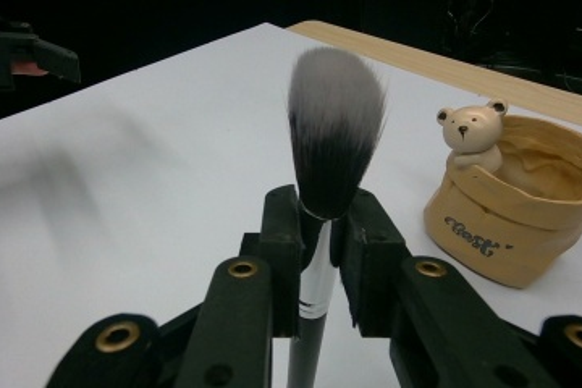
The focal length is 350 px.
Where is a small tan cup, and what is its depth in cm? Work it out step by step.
Location: (505, 219)
Edge pixels: (464, 263), (567, 130)
Size in the image = sqrt((567 - 464)^2 + (263 - 130)^2) = 168 px
Physical size ≈ 9.4 cm
Depth = focal length * physical size / size in the image = 350 * 9.4 / 168 = 19.6 cm
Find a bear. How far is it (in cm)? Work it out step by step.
Location: (472, 123)
Edge pixels: (472, 105), (472, 164)
Size in the image = 164 - 105 = 59 px
Physical size ≈ 3.0 cm
Depth = focal length * physical size / size in the image = 350 * 3.0 / 59 = 17.8 cm
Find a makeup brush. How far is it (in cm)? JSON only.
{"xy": [337, 97], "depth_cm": 6.6}
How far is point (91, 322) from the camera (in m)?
0.23
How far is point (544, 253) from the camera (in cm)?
18.5
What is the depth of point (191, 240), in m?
0.27
